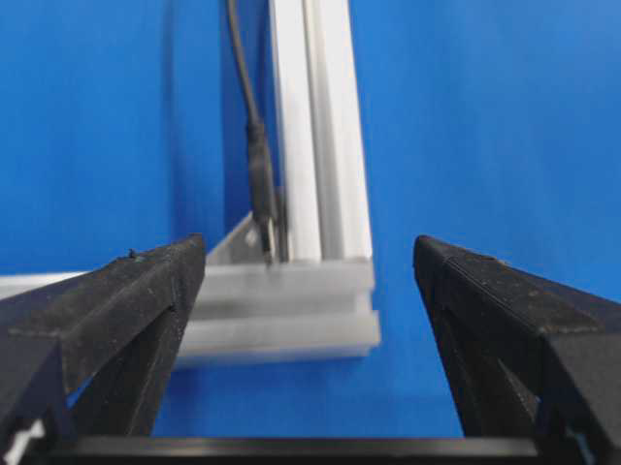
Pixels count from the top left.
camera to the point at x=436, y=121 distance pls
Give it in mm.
277
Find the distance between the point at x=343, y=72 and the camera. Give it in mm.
256
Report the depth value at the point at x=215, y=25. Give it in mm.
281
